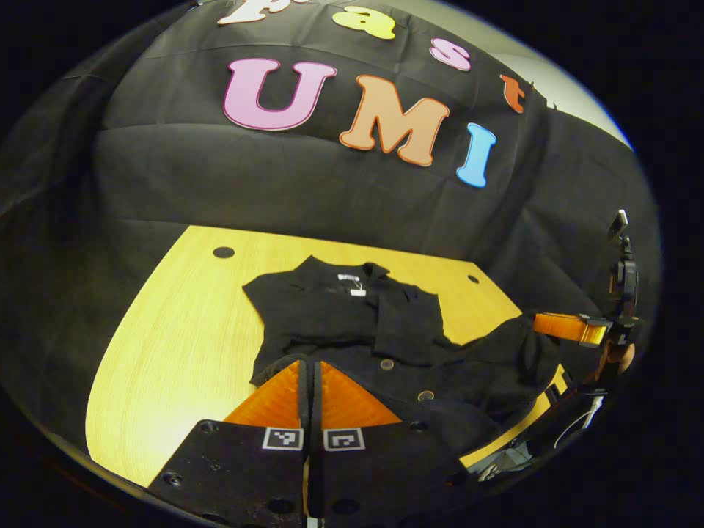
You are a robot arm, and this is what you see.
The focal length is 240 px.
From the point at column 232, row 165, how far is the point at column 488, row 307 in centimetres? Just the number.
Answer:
88.0
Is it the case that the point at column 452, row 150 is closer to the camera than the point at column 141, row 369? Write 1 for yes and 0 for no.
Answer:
0
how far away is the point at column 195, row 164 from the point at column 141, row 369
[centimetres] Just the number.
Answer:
58.8
